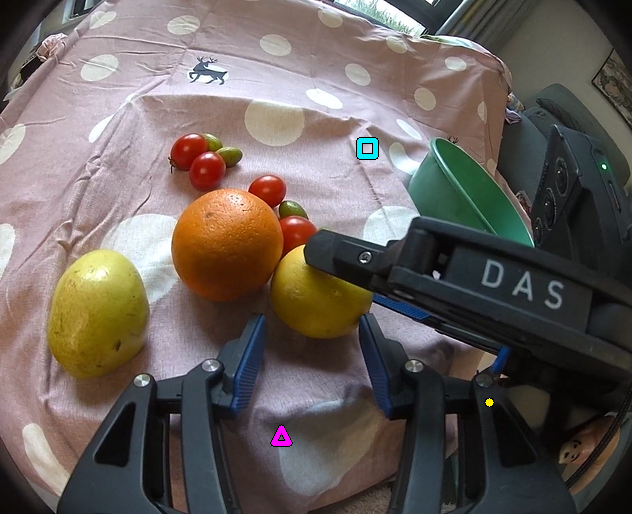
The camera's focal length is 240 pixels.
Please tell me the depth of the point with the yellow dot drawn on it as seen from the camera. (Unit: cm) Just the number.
5.2

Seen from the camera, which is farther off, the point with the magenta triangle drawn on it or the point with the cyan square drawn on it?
point with the cyan square drawn on it

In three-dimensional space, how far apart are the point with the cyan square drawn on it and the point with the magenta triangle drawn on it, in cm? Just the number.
26.9

